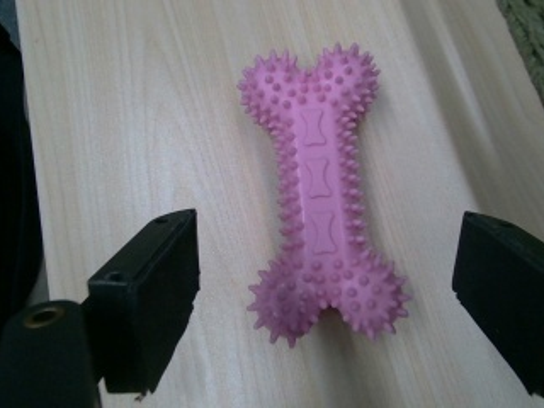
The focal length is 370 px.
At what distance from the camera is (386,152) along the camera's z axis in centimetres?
16.6

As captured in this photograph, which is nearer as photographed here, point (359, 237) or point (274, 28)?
point (359, 237)

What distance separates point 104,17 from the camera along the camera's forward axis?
20.2 cm

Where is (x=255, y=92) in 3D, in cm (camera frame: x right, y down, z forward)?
(-0.6, -4.5, 15.1)

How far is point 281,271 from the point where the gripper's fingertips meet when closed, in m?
0.03

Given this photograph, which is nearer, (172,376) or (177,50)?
(172,376)

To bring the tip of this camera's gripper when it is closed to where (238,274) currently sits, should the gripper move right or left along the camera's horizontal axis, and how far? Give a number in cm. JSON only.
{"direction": "left", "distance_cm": 2.9}

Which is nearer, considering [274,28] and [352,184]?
[352,184]

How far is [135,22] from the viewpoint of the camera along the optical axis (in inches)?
7.83

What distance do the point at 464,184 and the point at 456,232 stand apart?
2.2 cm

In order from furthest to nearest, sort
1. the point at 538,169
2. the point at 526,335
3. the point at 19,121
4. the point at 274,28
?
the point at 19,121 → the point at 274,28 → the point at 538,169 → the point at 526,335

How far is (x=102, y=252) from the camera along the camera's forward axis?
174 millimetres

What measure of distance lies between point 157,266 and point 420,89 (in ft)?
0.49

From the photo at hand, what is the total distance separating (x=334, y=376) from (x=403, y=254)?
0.192 feet

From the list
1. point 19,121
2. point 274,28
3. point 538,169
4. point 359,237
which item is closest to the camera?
point 359,237

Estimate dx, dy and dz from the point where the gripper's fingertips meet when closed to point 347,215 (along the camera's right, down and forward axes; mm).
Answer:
(14, -2, 23)

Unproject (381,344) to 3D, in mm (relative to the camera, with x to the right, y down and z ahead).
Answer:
(45, 58, 150)

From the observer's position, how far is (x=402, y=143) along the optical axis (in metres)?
0.17

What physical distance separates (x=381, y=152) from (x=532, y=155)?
0.07 metres

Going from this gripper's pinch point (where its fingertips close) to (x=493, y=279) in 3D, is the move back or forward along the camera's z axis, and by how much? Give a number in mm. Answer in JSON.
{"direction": "back", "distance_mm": 32}

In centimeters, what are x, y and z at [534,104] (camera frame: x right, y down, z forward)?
(11.9, -4.5, 16.0)

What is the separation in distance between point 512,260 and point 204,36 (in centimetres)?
17.5

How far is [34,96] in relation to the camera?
197 millimetres

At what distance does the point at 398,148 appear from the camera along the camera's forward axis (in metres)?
0.17

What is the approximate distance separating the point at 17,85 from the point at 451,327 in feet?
1.09

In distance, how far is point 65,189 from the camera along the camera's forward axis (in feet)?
0.60

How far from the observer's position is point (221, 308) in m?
0.16
